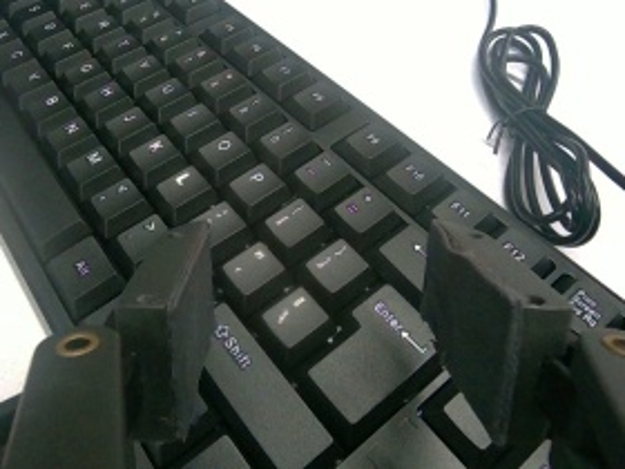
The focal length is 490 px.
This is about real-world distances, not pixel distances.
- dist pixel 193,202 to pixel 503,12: 0.199 m.
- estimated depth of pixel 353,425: 0.114 m.
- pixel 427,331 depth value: 0.127 m.
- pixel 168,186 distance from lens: 0.152 m.
